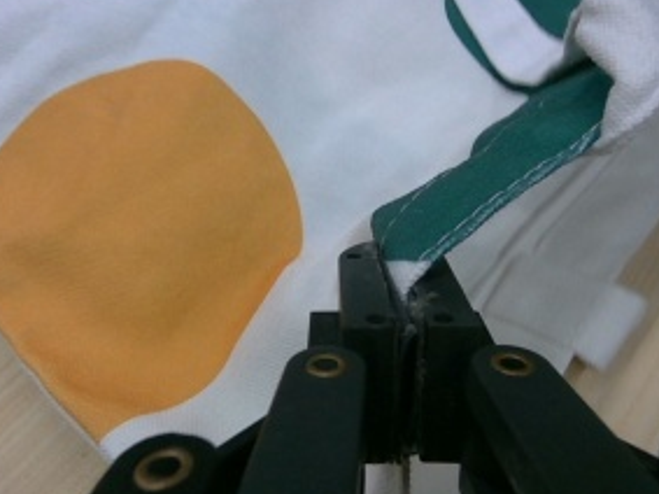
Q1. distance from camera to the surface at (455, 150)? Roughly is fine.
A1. 19 cm.

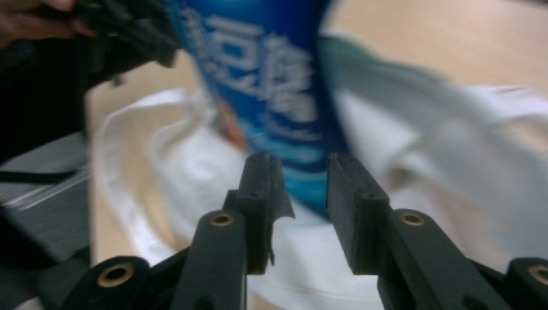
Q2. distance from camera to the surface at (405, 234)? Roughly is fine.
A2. 6 cm.

